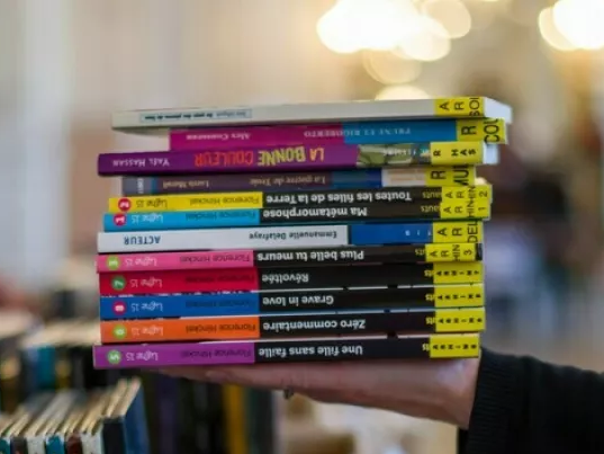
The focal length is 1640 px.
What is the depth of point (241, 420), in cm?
121.5
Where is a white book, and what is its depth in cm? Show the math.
Position in the image: (308, 114)
Opposite edges: (113, 121), (507, 107)
Apparent size = √((507 - 113)² + (121 - 107)²) = 394 px
True size ≈ 21.1 cm
Depth = focal length · true size / apparent size = 1640 · 21.1 / 394 = 87.8 cm
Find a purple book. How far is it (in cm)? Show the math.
Position in the image: (297, 159)
Opposite edges: (98, 166), (496, 152)
Apparent size = √((496 - 98)² + (166 - 152)²) = 398 px
True size ≈ 21.5 cm
Depth = focal length · true size / apparent size = 1640 · 21.5 / 398 = 88.6 cm
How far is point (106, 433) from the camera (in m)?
0.907
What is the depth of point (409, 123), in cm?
88.3
